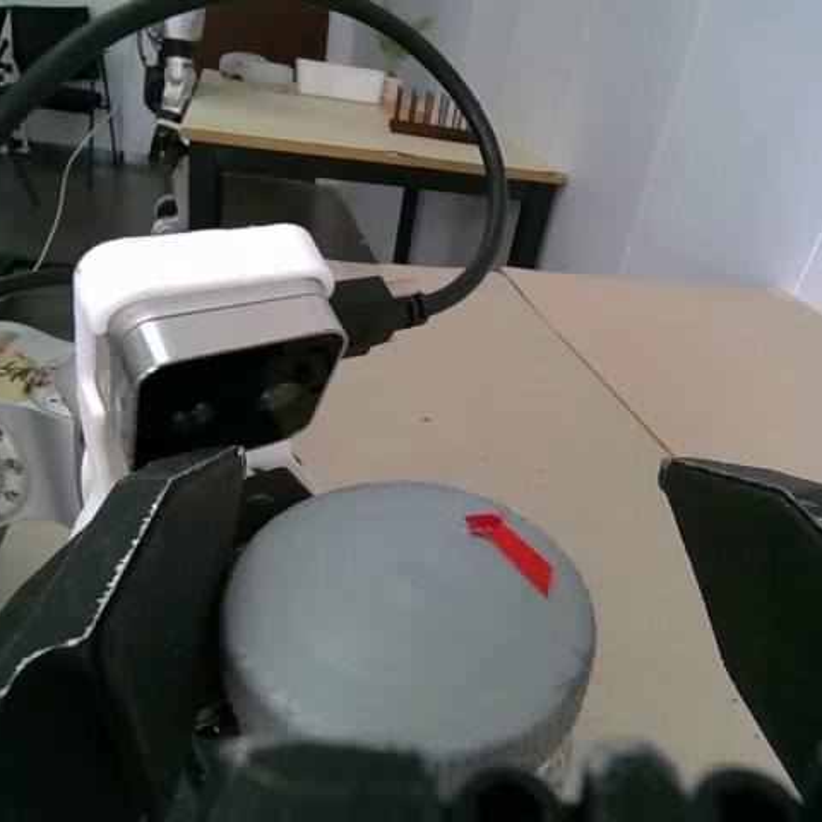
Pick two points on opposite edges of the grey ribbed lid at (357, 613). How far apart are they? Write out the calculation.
Actual size ≈ 4.5 cm
Edge pixels: (230, 580), (589, 674)
Size in the image = √((589 − 230)² + (674 − 580)²) = 371 px
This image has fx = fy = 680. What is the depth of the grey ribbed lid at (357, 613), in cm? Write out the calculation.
Distance = focal length × actual size ÷ size in the image = 680 × 4.5 ÷ 371 = 8.2 cm
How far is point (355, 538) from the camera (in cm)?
8.9
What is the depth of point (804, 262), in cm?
81.7
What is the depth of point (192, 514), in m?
0.077
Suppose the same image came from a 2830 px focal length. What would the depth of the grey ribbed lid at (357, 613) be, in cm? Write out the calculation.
Distance = focal length × actual size ÷ size in the image = 2830 × 4.5 ÷ 371 = 34.3 cm
